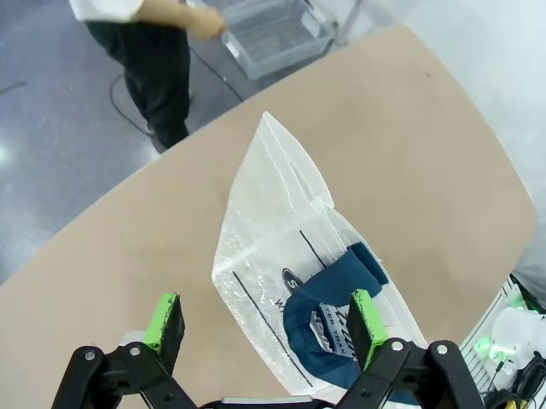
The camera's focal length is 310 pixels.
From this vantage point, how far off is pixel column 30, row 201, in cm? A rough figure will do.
120
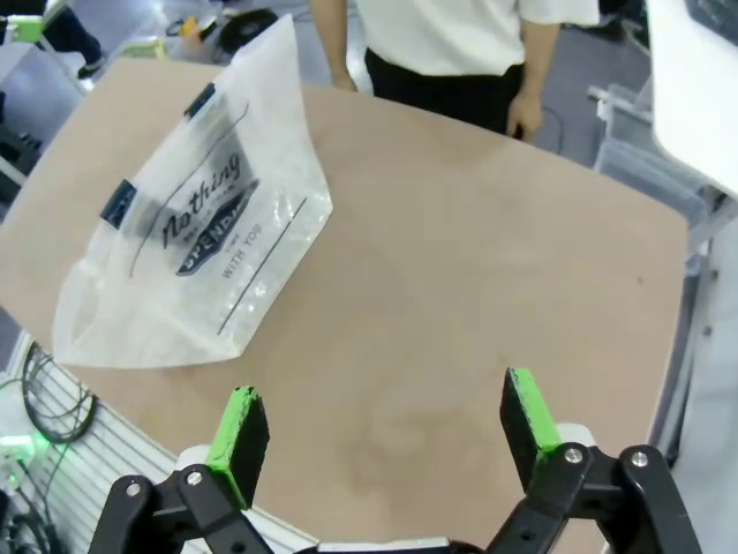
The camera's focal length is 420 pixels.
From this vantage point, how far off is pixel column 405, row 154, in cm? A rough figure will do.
59
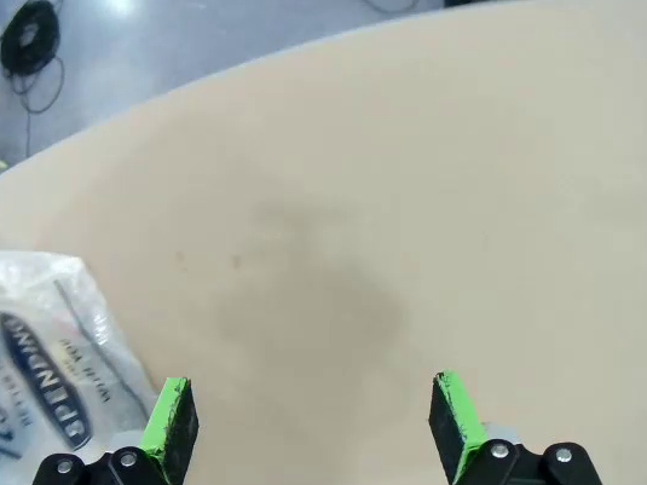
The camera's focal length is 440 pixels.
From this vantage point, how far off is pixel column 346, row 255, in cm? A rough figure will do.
39
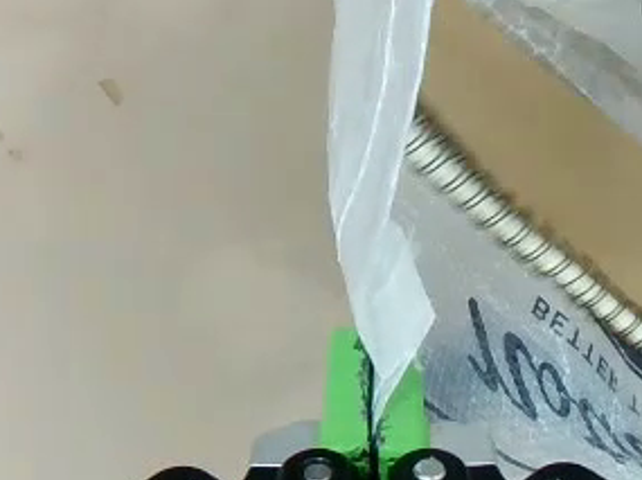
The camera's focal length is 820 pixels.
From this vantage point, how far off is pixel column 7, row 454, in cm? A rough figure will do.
41
